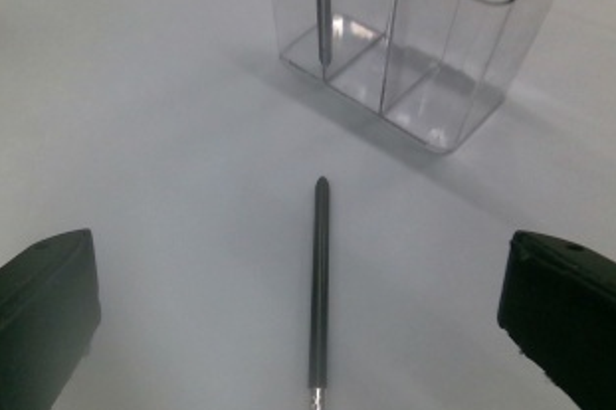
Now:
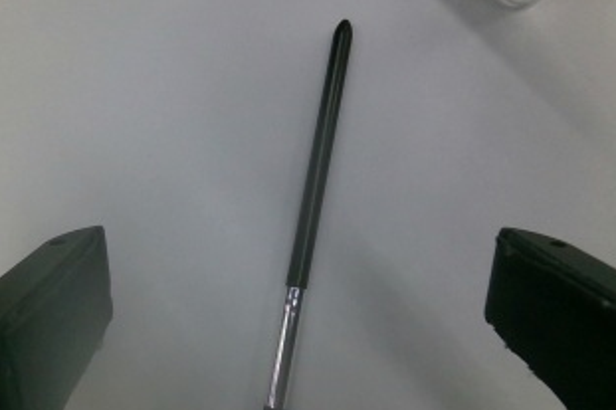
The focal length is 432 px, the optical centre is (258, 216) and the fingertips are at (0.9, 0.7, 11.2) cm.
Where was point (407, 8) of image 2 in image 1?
[365, 162]
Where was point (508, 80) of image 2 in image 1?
[453, 202]
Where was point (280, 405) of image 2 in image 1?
out of view
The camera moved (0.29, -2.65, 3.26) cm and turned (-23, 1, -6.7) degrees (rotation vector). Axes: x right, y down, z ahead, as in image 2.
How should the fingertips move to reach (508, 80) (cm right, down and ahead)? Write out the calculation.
Match in image 1: (453, 202)
Lens distortion: small
With the camera's turn undone = (453, 202) rotated by (23, -1, 6.7) degrees = (472, 43)
Shift in y = 43 − 80 = -37 px
Pixels from centre = 43 − 216 = -173 px
Depth = (focal length × move down − pixels from centre × move ahead) ÷ shift = (432 × (-2.65) − (-173) × 3.26) ÷ (-37) = (-1144.8 − (-563.98)) ÷ (-37) = -580.82 ÷ (-37) = 15.7 cm
Right of the camera = (x − centre x) × depth ÷ focal length = (508 − 258) × 15.7 ÷ 432 = 9.1 cm
Down from the camera = (y − centre y) × depth ÷ focal length = (80 − 216) × 15.7 ÷ 432 = -4.9 cm
From the fingertips = (right, down, depth) − fingertips = (9.1, -4.9, 15.7) − (0.9, 0.7, 11.2) = (8.2, -5.6, 4.5) cm
Between the fingers? no
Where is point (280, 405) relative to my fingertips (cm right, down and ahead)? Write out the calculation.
Match in image 1: out of view, so can't triangulate
Depth ≈ 14.5 cm
Right of the camera = (x − centre x) × depth ÷ focal length = (280 − 258) × 14.5 ÷ 432 = 0.7 cm
Down from the camera = (y − centre y) × depth ÷ focal length = (405 − 216) × 14.5 ÷ 432 = 6.3 cm
From the fingertips = (right, down, depth) − fingertips = (0.7, 6.3, 14.5) − (0.9, 0.7, 11.2) = (-0.2, 5.6, 3.3) cm
Between the fingers? no
